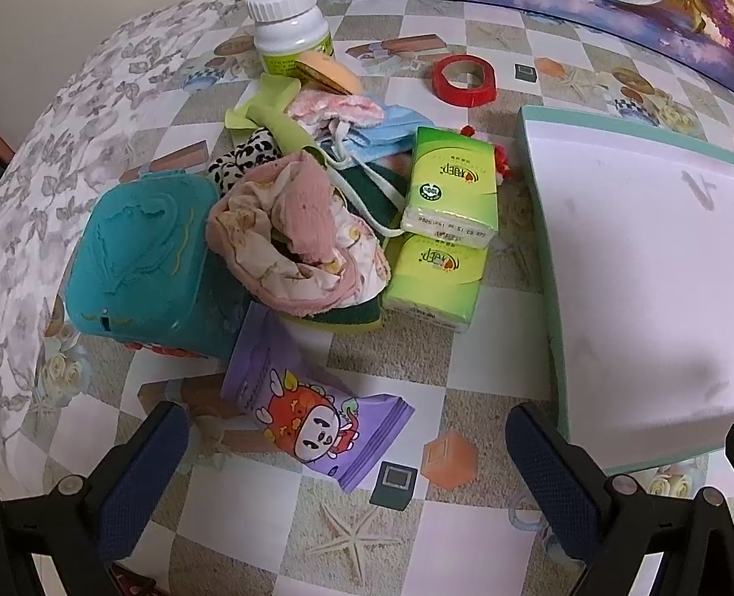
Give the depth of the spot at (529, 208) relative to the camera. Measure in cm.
around 22.4 cm
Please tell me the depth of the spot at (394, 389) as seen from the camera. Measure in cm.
around 19.5 cm
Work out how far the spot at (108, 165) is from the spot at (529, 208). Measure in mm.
around 371 mm
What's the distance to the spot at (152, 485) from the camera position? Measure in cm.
around 7.4 cm
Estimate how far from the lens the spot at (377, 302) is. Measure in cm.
around 18.3 cm
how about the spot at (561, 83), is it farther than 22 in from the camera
no
